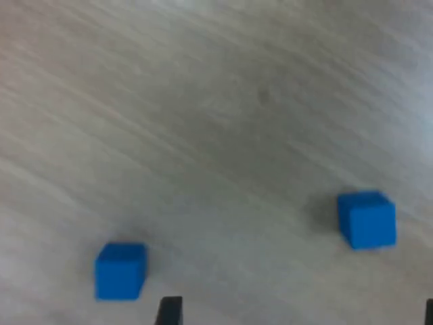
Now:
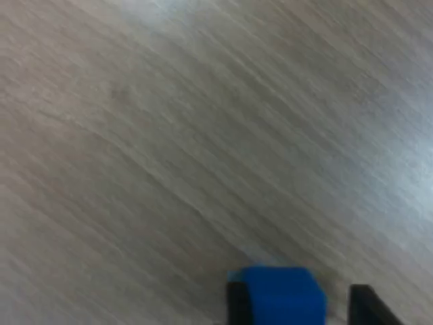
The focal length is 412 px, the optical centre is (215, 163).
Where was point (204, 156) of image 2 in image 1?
[320, 126]
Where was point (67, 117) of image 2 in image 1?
[231, 113]
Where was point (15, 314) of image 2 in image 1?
[210, 239]
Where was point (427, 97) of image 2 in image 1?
out of view
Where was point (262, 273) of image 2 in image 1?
[367, 196]
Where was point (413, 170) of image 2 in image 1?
out of view
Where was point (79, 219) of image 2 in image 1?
[243, 176]
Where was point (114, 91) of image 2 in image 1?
[258, 93]
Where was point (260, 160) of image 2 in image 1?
[357, 123]
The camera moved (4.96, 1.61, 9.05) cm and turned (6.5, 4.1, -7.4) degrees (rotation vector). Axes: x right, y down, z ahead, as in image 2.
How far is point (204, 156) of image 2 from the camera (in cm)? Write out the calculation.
Match in image 1: (320, 126)
Lens distortion: small
With the camera's turn undone = (320, 126) rotated by (-6.5, -4.1, 7.4) degrees = (290, 185)
Shift in x = 290 - 204 = 86 px
Pixels from centre = 290 - 215 = 75 px
Depth = (focal length * move right - pixels from centre * move ahead) / shift = (412 * 4.96 - 75 * 9.05) / 86 = (2043.52 - 678.75) / 86 = 1364.77 / 86 = 15.9 cm
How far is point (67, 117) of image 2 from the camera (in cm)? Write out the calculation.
Match in image 1: (231, 113)
Lens distortion: small
With the camera's turn undone = (231, 113) rotated by (-6.5, -4.1, 7.4) degrees = (205, 160)
Shift in x = 205 - 67 = 138 px
Pixels from centre = 205 - 215 = -10 px
Depth = (focal length * move right - pixels from centre * move ahead) / shift = (412 * 4.96 - (-10) * 9.05) / 138 = (2043.52 - (-90.5)) / 138 = 2134.02 / 138 = 15.5 cm
